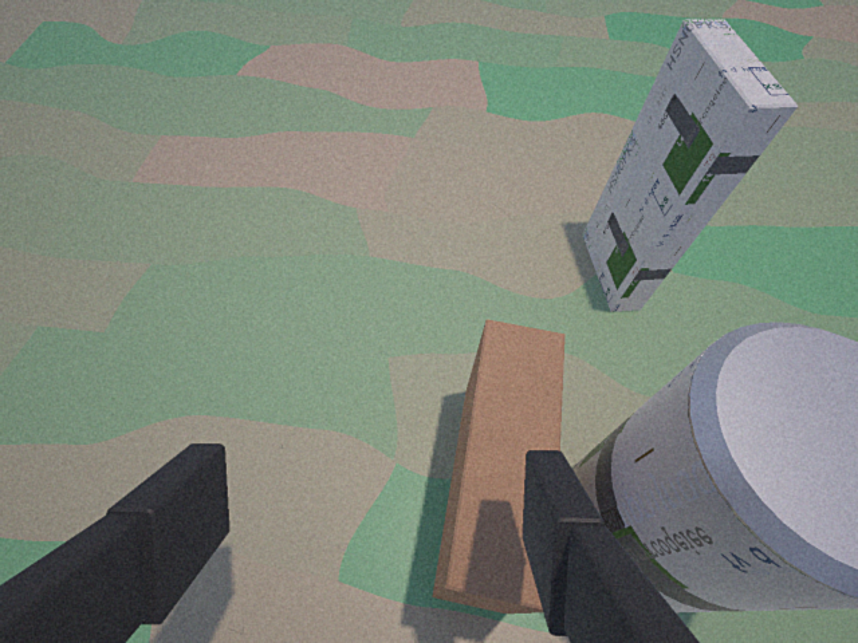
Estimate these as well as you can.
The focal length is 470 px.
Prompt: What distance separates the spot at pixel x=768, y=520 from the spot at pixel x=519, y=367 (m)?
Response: 0.086

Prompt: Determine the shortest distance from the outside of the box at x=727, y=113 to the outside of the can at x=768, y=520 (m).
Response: 0.081

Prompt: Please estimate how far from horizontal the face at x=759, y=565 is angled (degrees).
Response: 90

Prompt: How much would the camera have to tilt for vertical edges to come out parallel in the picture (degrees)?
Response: 58

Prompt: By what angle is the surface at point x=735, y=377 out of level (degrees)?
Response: 0

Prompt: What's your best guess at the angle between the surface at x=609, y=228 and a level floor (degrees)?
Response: 90

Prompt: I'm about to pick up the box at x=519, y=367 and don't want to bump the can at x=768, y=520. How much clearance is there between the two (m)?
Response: 0.017

